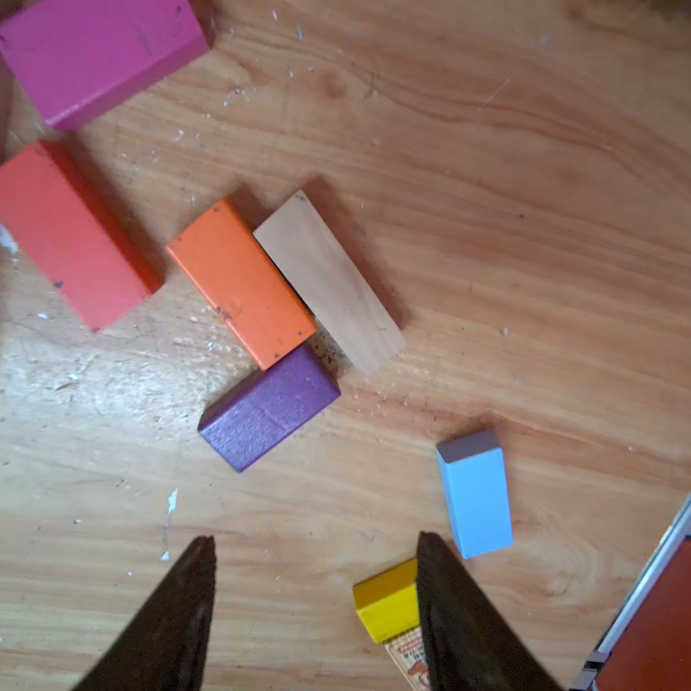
[request] Please report the distance between the fingertips and the plain wood block at 329,281. Answer in cm.
[reply] 9.5 cm
